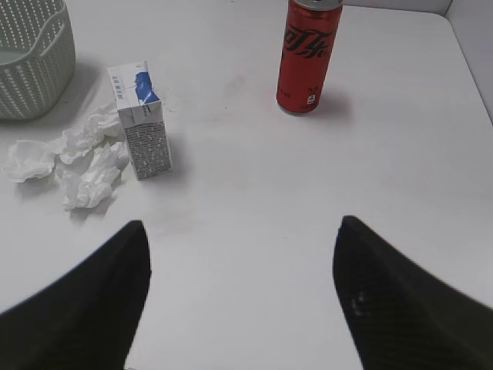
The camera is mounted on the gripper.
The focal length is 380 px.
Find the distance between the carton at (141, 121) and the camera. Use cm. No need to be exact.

34 cm, roughly.

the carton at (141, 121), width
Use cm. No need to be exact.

Best guess: 4 cm.

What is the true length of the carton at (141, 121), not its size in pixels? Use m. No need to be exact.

Around 0.11 m, longest side.

